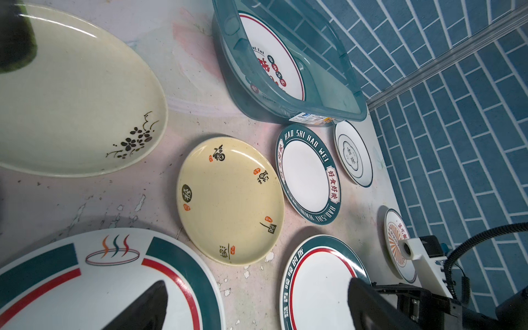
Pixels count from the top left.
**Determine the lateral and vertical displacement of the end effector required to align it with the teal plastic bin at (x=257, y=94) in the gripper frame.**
1 mm to the left, 69 mm up.

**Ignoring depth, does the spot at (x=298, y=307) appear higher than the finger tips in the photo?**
No.

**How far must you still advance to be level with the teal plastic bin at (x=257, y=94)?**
200 mm.

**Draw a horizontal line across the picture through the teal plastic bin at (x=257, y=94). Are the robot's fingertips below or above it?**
Below.

